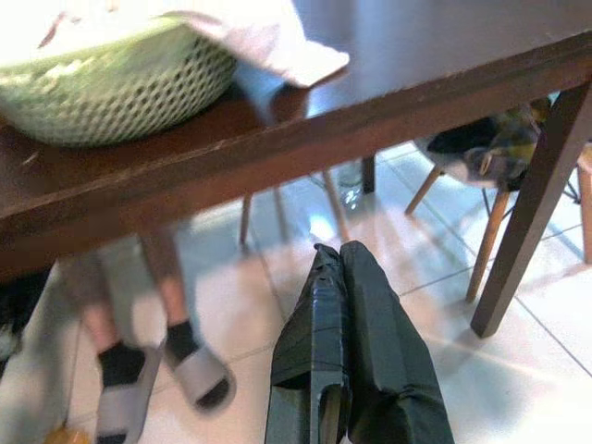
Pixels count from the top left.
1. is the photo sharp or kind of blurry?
it's fairly blurry, especially around the person's legs and feet on the left.
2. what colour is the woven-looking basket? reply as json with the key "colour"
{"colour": "green"}
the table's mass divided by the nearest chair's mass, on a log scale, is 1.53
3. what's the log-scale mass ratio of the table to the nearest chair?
it's 1.53
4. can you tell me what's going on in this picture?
a black gripper points under a dark wooden table with a basket on top, while someone's legs in socks and slides and some chair legs show on the pale tiled floor.
5. Estimate the distance from the camera to the dark wooden table at (x=388, y=74). Tell me briefly.
Roughly 14.8 in from the viewpoint.
